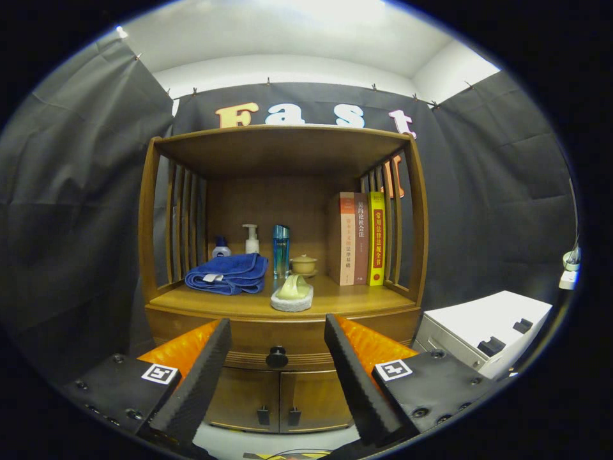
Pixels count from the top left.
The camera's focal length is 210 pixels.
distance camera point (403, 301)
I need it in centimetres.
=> 38.8 centimetres.
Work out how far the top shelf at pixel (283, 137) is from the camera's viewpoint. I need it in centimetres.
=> 39.8 centimetres.
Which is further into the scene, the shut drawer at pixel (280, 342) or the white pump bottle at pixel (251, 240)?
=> The white pump bottle.
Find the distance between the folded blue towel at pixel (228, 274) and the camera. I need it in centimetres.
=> 45.7 centimetres.
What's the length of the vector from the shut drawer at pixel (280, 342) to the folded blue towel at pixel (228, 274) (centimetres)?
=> 22.2 centimetres.
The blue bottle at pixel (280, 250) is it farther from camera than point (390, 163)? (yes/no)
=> Yes.
